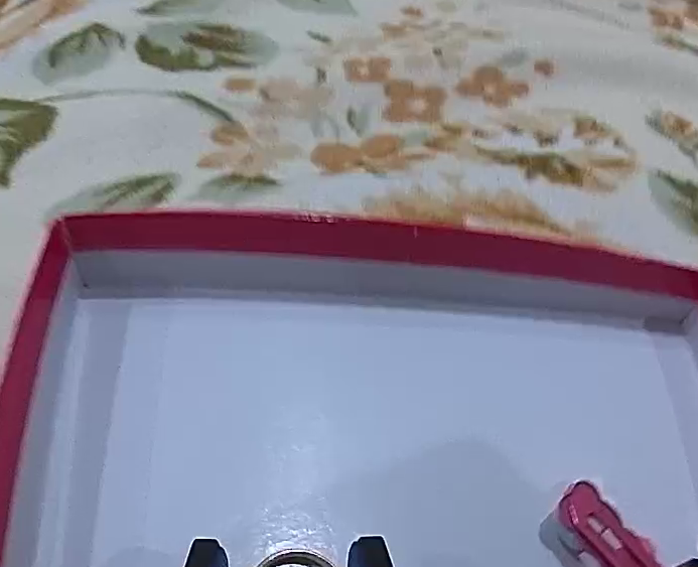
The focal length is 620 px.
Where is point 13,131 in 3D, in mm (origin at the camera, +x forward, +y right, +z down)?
(242, -145, -74)

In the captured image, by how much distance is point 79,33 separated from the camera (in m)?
0.283

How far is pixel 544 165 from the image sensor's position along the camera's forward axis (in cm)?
26.0

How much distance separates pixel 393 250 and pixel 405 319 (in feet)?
0.068

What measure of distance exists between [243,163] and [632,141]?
18.6cm

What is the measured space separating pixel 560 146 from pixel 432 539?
0.644 feet

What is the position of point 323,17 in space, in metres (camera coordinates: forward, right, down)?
(0.312, -0.010, -0.144)

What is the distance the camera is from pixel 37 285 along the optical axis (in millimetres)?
142

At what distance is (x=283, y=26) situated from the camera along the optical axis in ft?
0.996

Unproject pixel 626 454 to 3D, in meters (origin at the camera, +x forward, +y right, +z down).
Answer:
(0.164, 0.083, 0.047)

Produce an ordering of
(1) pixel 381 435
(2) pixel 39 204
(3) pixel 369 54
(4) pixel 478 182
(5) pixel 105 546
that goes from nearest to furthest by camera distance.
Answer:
(5) pixel 105 546 → (1) pixel 381 435 → (2) pixel 39 204 → (4) pixel 478 182 → (3) pixel 369 54

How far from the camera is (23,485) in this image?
12.1cm

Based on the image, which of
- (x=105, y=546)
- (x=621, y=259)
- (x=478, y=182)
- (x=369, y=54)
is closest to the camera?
(x=105, y=546)

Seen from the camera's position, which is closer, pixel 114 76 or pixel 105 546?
pixel 105 546

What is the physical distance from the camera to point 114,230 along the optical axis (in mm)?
160

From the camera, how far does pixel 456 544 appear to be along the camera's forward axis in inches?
5.50

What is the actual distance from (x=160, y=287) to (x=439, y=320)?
82 millimetres

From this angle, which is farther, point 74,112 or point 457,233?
point 74,112

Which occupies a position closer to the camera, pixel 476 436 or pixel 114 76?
pixel 476 436

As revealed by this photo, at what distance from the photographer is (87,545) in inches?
4.89

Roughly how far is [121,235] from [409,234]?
79mm

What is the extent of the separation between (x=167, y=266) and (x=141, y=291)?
0.011m

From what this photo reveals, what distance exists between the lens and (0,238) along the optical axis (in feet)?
0.660
